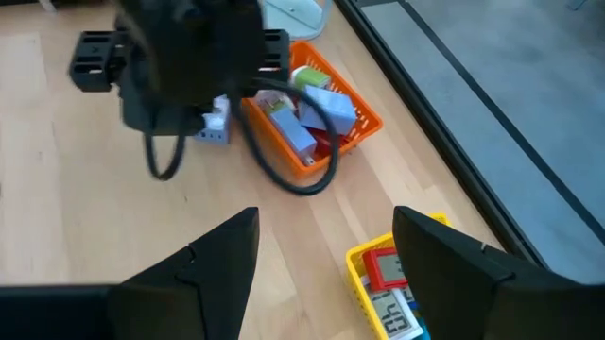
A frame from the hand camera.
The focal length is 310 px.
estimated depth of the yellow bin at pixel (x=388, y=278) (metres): 0.27
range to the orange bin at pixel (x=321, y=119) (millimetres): 326
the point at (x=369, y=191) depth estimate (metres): 0.36
